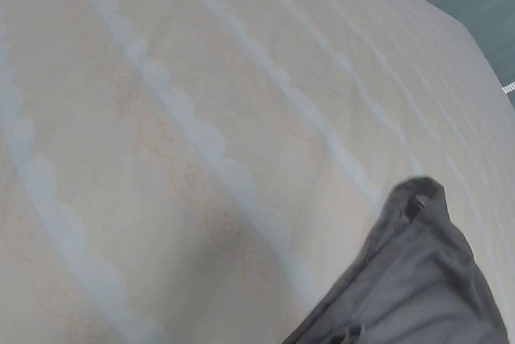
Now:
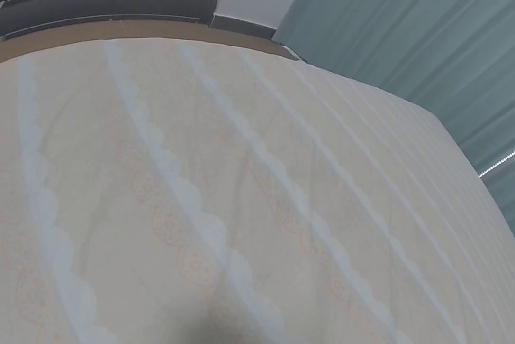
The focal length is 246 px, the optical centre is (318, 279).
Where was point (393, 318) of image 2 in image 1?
[441, 143]
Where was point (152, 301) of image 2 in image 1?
[320, 84]
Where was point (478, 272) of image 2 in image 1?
[497, 150]
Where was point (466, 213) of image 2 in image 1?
[489, 108]
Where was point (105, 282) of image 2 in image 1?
[290, 68]
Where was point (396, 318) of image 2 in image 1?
[443, 144]
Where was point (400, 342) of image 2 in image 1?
[447, 158]
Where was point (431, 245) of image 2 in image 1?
[462, 114]
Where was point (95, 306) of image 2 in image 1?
[289, 78]
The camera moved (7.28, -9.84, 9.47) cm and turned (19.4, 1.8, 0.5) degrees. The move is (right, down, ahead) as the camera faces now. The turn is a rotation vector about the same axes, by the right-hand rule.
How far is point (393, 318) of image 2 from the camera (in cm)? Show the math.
Match in image 1: (441, 143)
Lens distortion: too large to triangulate
Estimated depth ≈ 18.9 cm
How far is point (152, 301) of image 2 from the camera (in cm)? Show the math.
Match in image 1: (320, 84)
Lens distortion: too large to triangulate
Estimated depth ≈ 10.3 cm
